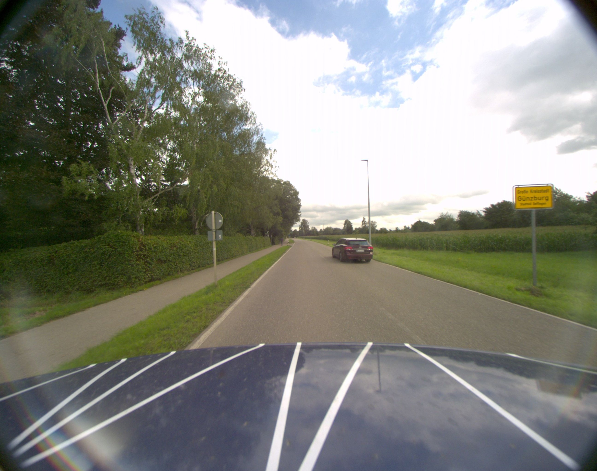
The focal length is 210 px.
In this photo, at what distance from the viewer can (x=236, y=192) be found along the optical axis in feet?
70.1

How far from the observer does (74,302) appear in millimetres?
8512

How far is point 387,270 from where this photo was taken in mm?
10082

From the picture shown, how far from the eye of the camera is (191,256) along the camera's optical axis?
13.9m

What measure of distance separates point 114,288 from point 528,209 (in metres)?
14.9

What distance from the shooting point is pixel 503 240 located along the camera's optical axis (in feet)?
69.6

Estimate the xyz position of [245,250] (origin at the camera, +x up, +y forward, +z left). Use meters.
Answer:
(-1.67, 27.36, 7.10)

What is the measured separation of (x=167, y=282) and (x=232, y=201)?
36.5ft

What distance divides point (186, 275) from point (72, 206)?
6.72 m

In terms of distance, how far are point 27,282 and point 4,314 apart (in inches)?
69.7

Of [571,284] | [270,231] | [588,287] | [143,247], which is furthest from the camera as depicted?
[270,231]

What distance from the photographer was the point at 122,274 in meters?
9.03

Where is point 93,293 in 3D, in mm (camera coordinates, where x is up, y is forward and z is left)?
(-2436, 9117, 8957)

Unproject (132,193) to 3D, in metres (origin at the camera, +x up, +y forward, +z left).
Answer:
(2.28, 10.90, 8.72)

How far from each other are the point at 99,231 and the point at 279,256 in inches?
455

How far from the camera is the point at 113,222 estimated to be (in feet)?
39.7

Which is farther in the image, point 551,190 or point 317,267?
point 317,267

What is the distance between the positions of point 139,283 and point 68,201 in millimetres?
5910

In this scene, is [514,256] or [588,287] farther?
[514,256]

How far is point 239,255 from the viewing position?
24.3 meters

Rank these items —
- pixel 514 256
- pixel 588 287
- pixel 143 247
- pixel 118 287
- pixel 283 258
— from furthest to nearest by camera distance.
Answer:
pixel 514 256 → pixel 283 258 → pixel 143 247 → pixel 118 287 → pixel 588 287

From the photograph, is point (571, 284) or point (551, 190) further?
point (571, 284)

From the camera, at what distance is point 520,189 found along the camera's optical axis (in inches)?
234
